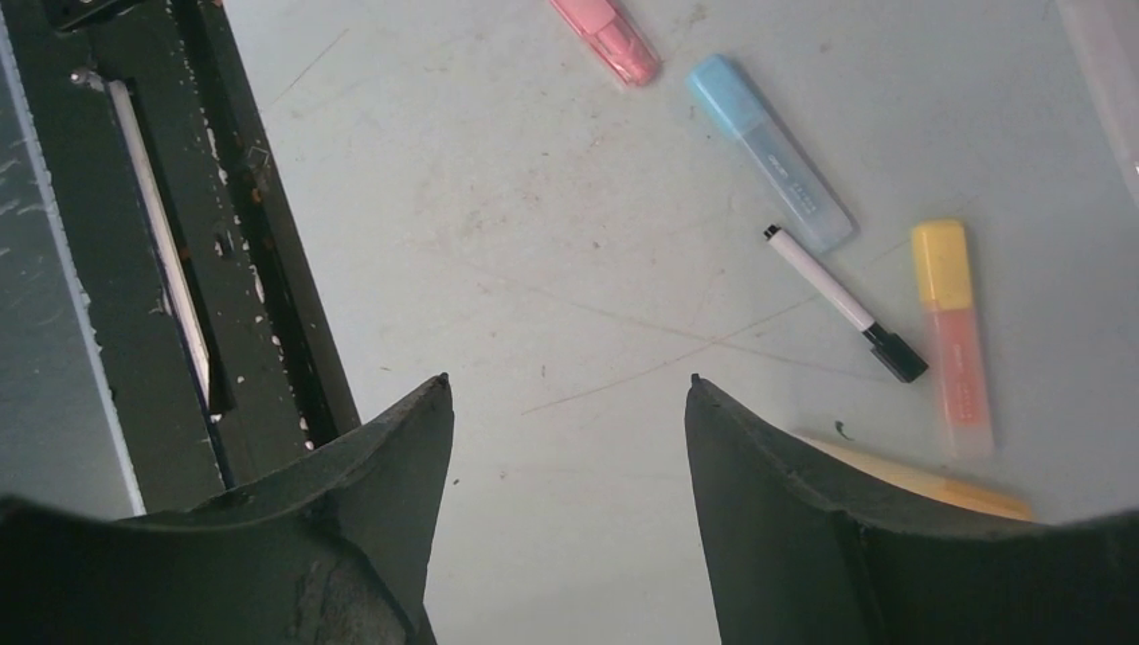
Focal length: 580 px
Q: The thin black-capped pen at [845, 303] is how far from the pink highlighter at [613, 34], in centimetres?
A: My estimate is 18.9cm.
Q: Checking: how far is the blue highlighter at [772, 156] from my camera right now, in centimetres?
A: About 29.6cm from the camera.
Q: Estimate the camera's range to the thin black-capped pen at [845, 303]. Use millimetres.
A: 294mm or so.
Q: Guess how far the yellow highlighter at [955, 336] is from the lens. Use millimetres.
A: That's 279mm.
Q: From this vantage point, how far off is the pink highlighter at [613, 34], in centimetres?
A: About 31.5cm from the camera.
